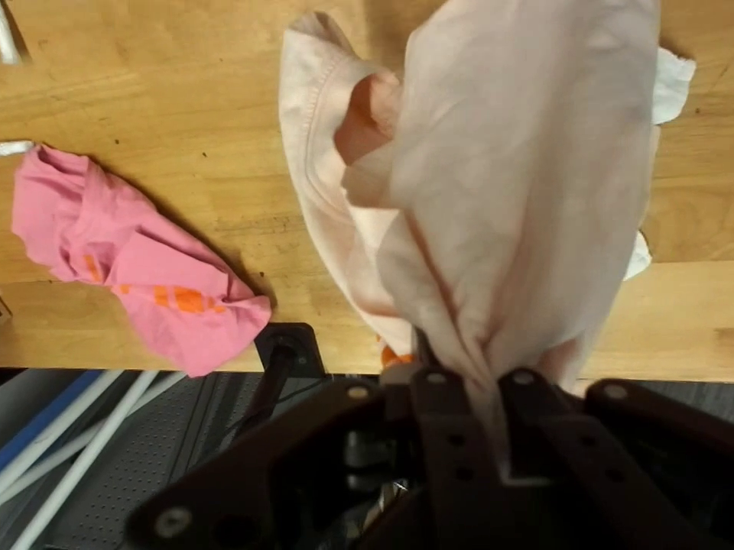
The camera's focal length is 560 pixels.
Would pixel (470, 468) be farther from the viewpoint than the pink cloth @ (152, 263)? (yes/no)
no
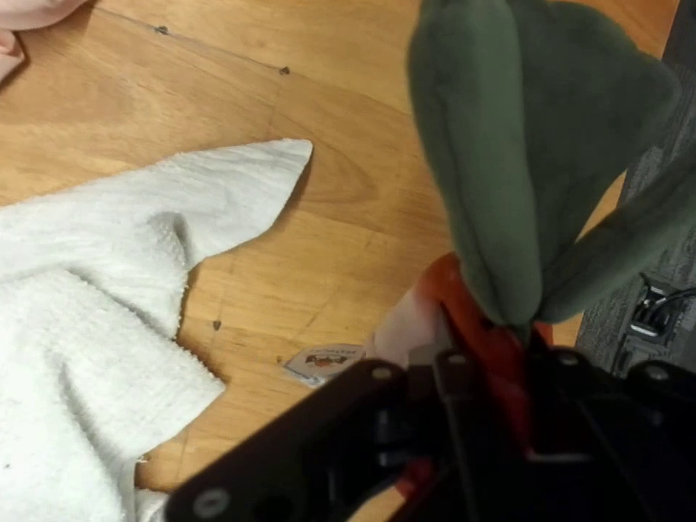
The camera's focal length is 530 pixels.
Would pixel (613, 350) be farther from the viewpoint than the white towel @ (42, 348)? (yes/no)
yes
